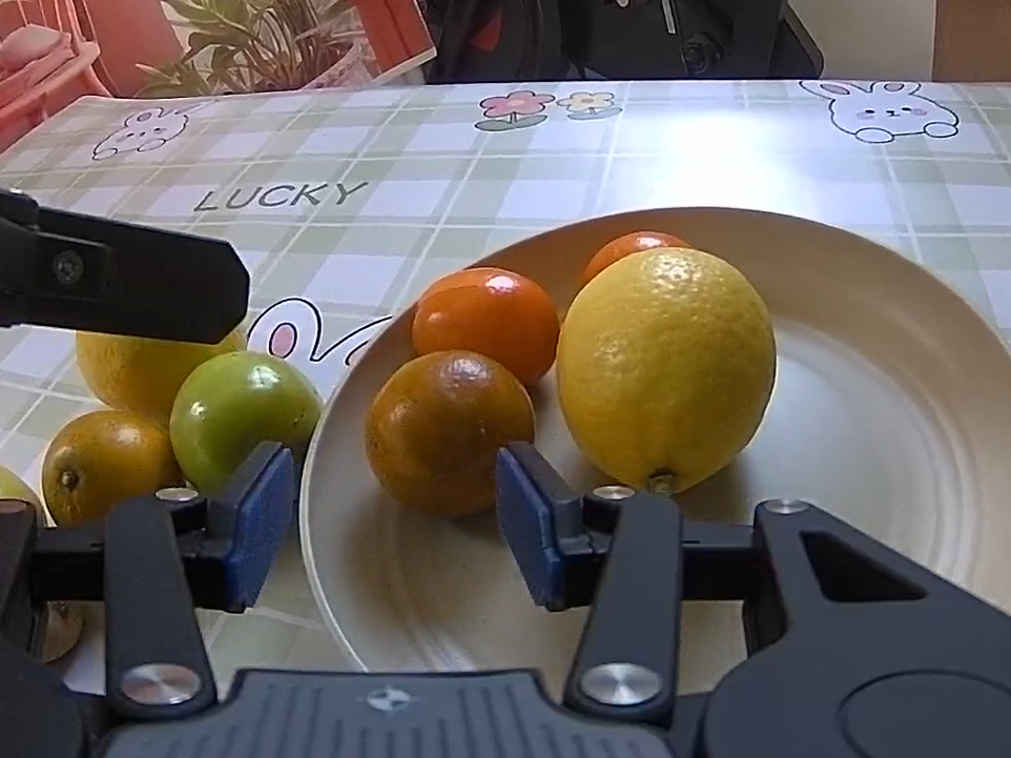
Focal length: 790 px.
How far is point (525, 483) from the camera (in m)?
0.11
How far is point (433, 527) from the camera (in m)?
0.20
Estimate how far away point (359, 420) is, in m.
0.21
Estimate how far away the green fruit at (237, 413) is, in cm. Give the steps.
Real span ≈ 4.2 cm
Endpoints: (172, 447), (307, 378)
Span in pixels = √((307 - 172)² + (447 - 378)²) = 152 px
Depth = focal length × real span / span in pixels = 790 × 4.2 / 152 = 21.8 cm
